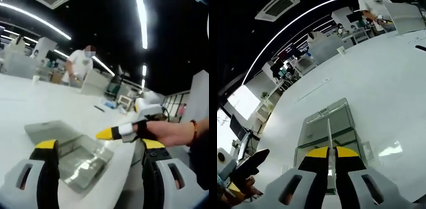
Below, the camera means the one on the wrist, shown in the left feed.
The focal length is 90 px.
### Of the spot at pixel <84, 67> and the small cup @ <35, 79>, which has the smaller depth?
small cup @ <35, 79>

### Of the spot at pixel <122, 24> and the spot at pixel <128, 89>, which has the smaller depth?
spot at pixel <122, 24>

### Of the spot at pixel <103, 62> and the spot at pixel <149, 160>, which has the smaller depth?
spot at pixel <149, 160>

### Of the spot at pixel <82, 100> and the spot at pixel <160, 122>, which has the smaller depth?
spot at pixel <160, 122>

